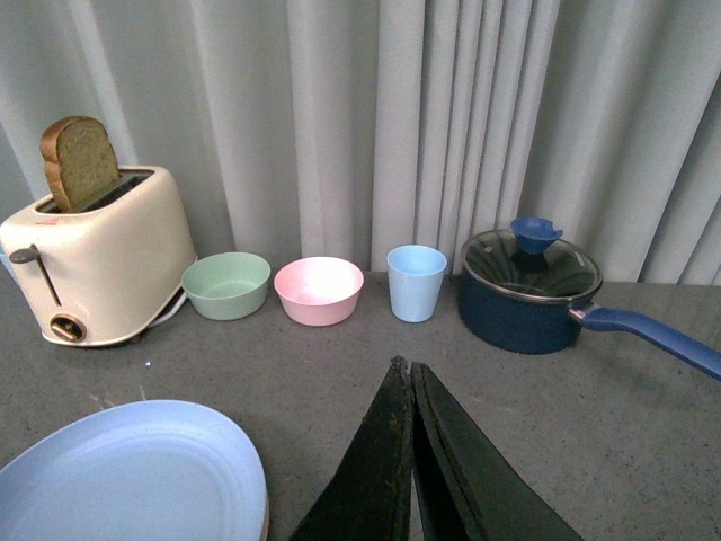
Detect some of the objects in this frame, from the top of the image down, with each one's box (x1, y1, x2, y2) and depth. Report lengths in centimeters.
bread slice: [41, 116, 119, 212], 52.0 cm
cream toaster: [0, 167, 197, 347], 48.2 cm
dark blue saucepan: [459, 218, 721, 380], 50.0 cm
blue cup: [386, 245, 447, 322], 60.9 cm
green bowl: [181, 252, 270, 320], 64.5 cm
pink bowl: [274, 257, 364, 327], 63.2 cm
white plate: [0, 400, 268, 541], 38.5 cm

